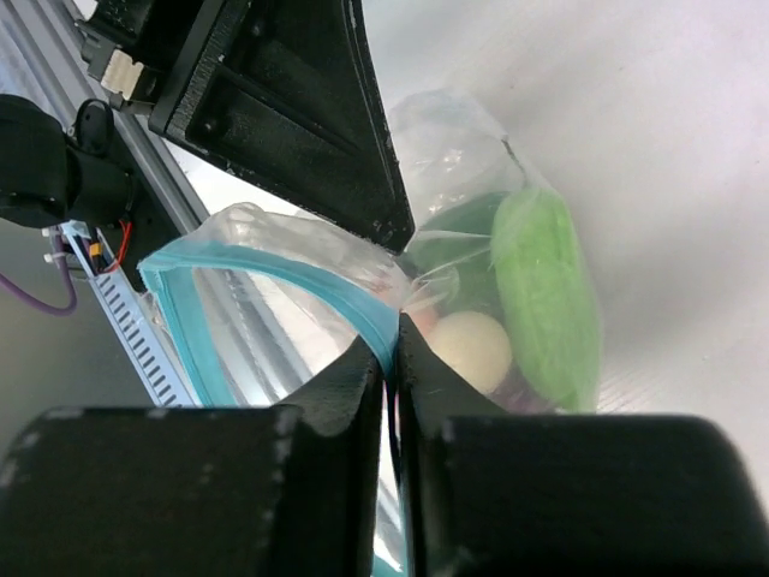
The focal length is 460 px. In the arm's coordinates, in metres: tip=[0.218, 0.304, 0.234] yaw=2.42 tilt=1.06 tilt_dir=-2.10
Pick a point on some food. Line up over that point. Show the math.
Food: pixel (469, 341)
Where the gripper would land: (384, 324)
Error right in the picture ≈ -0.001 m
Error up in the picture ≈ -0.008 m
Picture right, in the arm's axes = (cos(yaw), sin(yaw)) = (cos(2.42), sin(2.42)) = (-0.751, 0.661)
Picture up, in the arm's axes = (-sin(yaw), cos(yaw)) = (-0.661, -0.751)
Move = error right × picture right + error up × picture up = -0.001 × (-0.751, 0.661) + (-0.008) × (-0.661, -0.751) = (0.006, 0.005) m
Goal = tip + move = (0.218, 0.304) + (0.006, 0.005) = (0.224, 0.309) m
Length of the move = √(0.006² + 0.005²) = 0.008 m
Lined up before moving (within 0.02 m)? 0.008 < 0.02, so yes
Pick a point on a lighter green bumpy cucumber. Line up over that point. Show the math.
Lighter green bumpy cucumber: pixel (543, 281)
Where the gripper would land: (384, 324)
Error right in the picture ≈ 0.050 m
Error up in the picture ≈ 0.033 m
Picture right, in the arm's axes = (cos(yaw), sin(yaw)) = (cos(2.42), sin(2.42)) = (-0.751, 0.661)
Picture up, in the arm's axes = (-sin(yaw), cos(yaw)) = (-0.661, -0.751)
Move = error right × picture right + error up × picture up = 0.050 × (-0.751, 0.661) + 0.033 × (-0.661, -0.751) = (-0.059, 0.008) m
Goal = tip + move = (0.218, 0.304) + (-0.059, 0.008) = (0.159, 0.312) m
Length of the move = √((-0.059)² + 0.008²) = 0.060 m
Lined up before moving (within 0.02 m)? 0.060 ≥ 0.02, so no
